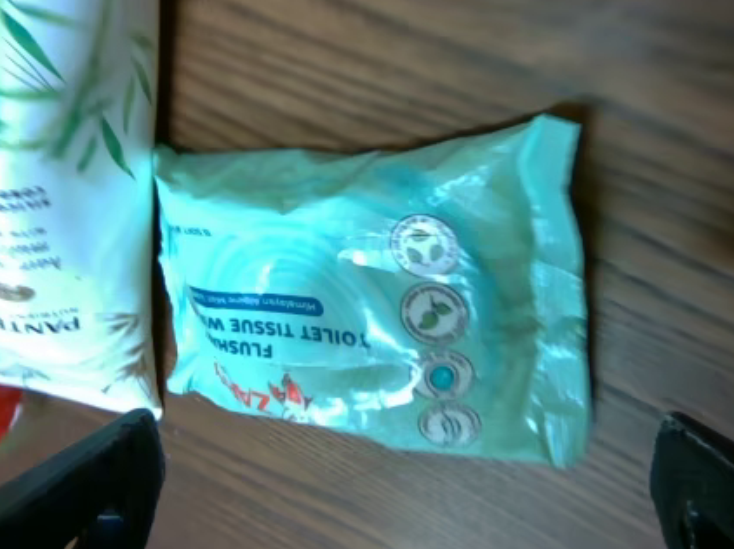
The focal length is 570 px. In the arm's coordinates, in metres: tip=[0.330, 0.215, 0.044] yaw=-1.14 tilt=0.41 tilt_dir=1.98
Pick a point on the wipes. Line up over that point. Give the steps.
Wipes: pixel (373, 334)
Spot straight below the gripper: (462, 344)
Offset right in the picture ~ -0.020 m
Offset up in the picture ~ -0.001 m
Picture right, in the arm's axes = (cos(yaw), sin(yaw)) = (cos(-1.14), sin(-1.14)) = (0.418, -0.909)
Picture up, in the arm's axes = (-sin(yaw), cos(yaw)) = (0.909, 0.418)
Move = offset right * picture right + offset up * picture up = -0.020 * (0.418, -0.909) + (-0.001) * (0.909, 0.418) = (-0.009, 0.018) m
New position = tip + move = (0.330, 0.215) + (-0.009, 0.018) = (0.321, 0.233) m
Length of the move = sqrt((-0.009)**2 + 0.018**2) = 0.02012 m
Lined up before moving (within 0.02 m)? 0.02012 >= 0.02, so no
